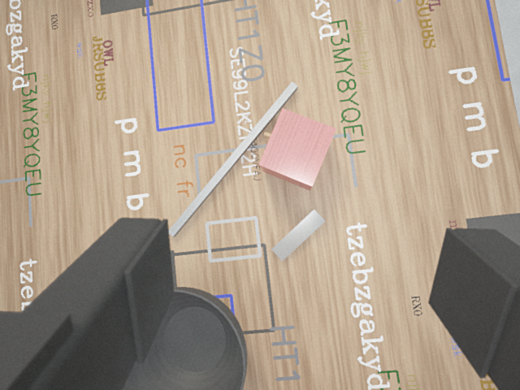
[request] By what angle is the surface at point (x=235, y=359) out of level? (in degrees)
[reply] About 53 degrees
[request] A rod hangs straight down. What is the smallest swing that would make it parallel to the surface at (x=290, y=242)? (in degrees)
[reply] About 90 degrees
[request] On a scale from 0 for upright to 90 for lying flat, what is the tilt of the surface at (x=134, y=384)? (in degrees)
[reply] About 19 degrees
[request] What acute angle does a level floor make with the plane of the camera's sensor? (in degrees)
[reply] About 8 degrees
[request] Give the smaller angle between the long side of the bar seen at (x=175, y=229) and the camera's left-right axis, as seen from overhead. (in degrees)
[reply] About 50 degrees
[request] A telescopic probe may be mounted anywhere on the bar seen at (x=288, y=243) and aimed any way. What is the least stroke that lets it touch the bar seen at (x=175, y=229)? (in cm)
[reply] About 9.3 centimetres
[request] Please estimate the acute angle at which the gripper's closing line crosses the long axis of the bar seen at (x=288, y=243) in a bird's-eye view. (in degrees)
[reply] About 45 degrees
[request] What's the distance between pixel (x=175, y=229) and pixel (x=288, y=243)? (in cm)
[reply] About 12.7 centimetres
